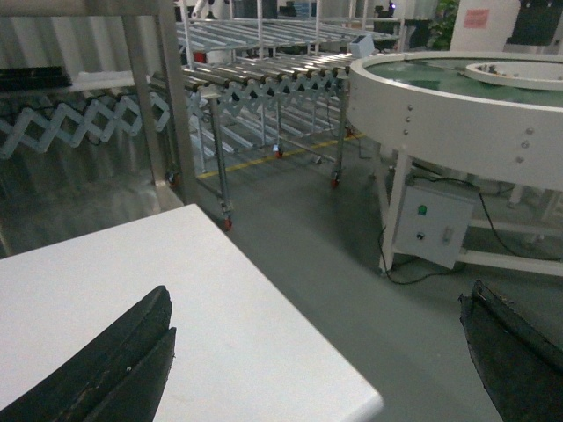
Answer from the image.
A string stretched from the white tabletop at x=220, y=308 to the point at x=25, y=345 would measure 22.7 cm.
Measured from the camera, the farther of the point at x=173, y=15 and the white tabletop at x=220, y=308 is the point at x=173, y=15.
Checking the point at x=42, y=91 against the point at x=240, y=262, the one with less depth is the point at x=240, y=262.
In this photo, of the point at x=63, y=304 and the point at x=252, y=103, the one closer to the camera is the point at x=63, y=304.
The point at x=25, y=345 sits 41.4 cm from the camera.
